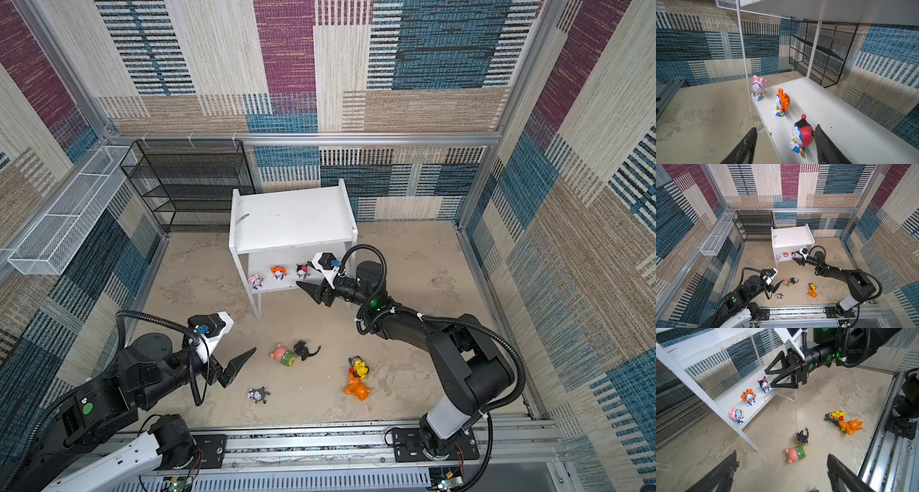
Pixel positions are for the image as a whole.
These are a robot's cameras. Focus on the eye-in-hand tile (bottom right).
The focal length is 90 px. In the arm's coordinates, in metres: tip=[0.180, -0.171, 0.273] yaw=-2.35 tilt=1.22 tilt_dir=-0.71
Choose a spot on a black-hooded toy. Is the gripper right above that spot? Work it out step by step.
Black-hooded toy: pixel (802, 438)
Where the gripper would land: (797, 485)
Error right in the image ~ 0.035 m
Error up in the image ~ 0.109 m
Image right, in the arm's axes = (cos(yaw), sin(yaw)) = (cos(-2.35), sin(-2.35)) = (-0.703, -0.711)
Image up, in the arm's axes = (-sin(yaw), cos(yaw)) = (0.711, -0.703)
Move = error right * image right + error up * image up = 0.035 * (-0.703, -0.711) + 0.109 * (0.711, -0.703) = (0.053, -0.102) m
New position = tip + move = (0.180, -0.171) + (0.053, -0.102) = (0.233, -0.273) m
Distance to move = sqrt(0.053**2 + (-0.102)**2) = 0.115 m
Lined up (within 0.02 m)? 0.115 >= 0.02, so no
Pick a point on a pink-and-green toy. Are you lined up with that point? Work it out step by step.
Pink-and-green toy: pixel (796, 454)
Where the gripper would land: (797, 485)
Error right in the image ~ 0.007 m
Error up in the image ~ 0.070 m
Image right, in the arm's axes = (cos(yaw), sin(yaw)) = (cos(-2.35), sin(-2.35)) = (-0.703, -0.711)
Image up, in the arm's axes = (-sin(yaw), cos(yaw)) = (0.711, -0.703)
Move = error right * image right + error up * image up = 0.007 * (-0.703, -0.711) + 0.070 * (0.711, -0.703) = (0.045, -0.054) m
New position = tip + move = (0.180, -0.171) + (0.045, -0.054) = (0.225, -0.225) m
Distance to move = sqrt(0.045**2 + (-0.054)**2) = 0.070 m
Lined up (within 0.02 m)? 0.070 >= 0.02, so no
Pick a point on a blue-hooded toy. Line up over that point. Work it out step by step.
Blue-hooded toy: pixel (835, 415)
Where the gripper would land: (797, 485)
Error right in the image ~ 0.176 m
Error up in the image ~ 0.193 m
Image right, in the arm's axes = (cos(yaw), sin(yaw)) = (cos(-2.35), sin(-2.35)) = (-0.703, -0.711)
Image up, in the arm's axes = (-sin(yaw), cos(yaw)) = (0.711, -0.703)
Move = error right * image right + error up * image up = 0.176 * (-0.703, -0.711) + 0.193 * (0.711, -0.703) = (0.013, -0.261) m
New position = tip + move = (0.180, -0.171) + (0.013, -0.261) = (0.193, -0.432) m
Distance to move = sqrt(0.013**2 + (-0.261)**2) = 0.261 m
Already lined up (within 0.02 m)? 0.261 >= 0.02, so no
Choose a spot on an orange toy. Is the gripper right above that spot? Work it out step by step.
Orange toy: pixel (852, 426)
Where the gripper would land: (797, 485)
Error right in the image ~ 0.217 m
Error up in the image ~ 0.147 m
Image right, in the arm's axes = (cos(yaw), sin(yaw)) = (cos(-2.35), sin(-2.35)) = (-0.703, -0.711)
Image up, in the arm's axes = (-sin(yaw), cos(yaw)) = (0.711, -0.703)
Move = error right * image right + error up * image up = 0.217 * (-0.703, -0.711) + 0.147 * (0.711, -0.703) = (-0.048, -0.258) m
New position = tip + move = (0.180, -0.171) + (-0.048, -0.258) = (0.132, -0.429) m
Distance to move = sqrt((-0.048)**2 + (-0.258)**2) = 0.262 m
Lined up (within 0.02 m)? 0.262 >= 0.02, so no
